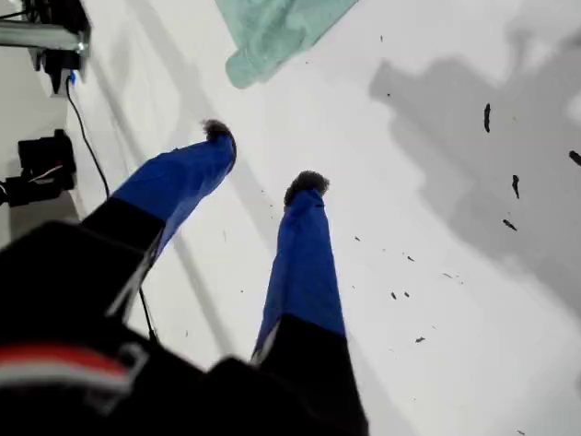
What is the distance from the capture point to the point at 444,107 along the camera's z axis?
7.16 inches

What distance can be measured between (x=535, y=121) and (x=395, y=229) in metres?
0.082

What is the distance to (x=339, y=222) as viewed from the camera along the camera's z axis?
0.251m

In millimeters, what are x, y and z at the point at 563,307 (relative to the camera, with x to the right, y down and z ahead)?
(97, 32, 162)

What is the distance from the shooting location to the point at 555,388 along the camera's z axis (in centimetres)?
17.2

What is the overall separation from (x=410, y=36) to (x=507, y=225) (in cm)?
8.5

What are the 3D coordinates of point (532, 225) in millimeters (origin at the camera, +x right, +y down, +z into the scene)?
(87, 3, 163)

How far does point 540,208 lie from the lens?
6.27 inches

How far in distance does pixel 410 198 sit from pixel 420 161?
0.018 metres

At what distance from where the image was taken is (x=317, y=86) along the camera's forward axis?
239 mm

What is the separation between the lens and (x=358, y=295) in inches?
9.89

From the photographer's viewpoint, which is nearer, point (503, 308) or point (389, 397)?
point (503, 308)

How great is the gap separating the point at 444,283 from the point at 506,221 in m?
0.043

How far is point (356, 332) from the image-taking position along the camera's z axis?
258 millimetres

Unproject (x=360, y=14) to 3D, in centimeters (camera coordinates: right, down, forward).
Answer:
(3.1, -9.1, 20.4)

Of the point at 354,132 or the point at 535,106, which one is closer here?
the point at 535,106

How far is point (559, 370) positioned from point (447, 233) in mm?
64

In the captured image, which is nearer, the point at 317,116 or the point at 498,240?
the point at 498,240

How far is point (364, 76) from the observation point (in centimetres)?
21.1

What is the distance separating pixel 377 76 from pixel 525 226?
0.091 m

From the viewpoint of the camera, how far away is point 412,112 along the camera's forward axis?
194 mm
